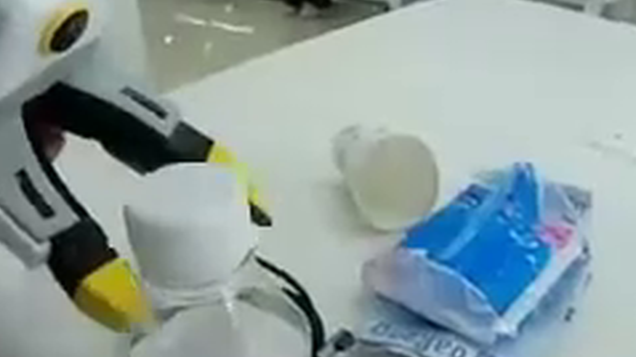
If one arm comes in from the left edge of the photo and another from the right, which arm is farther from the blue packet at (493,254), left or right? left
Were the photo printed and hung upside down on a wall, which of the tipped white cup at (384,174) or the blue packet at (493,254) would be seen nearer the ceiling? the blue packet
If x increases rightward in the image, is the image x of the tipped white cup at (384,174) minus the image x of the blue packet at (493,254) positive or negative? negative
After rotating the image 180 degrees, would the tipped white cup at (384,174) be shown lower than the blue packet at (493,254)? yes
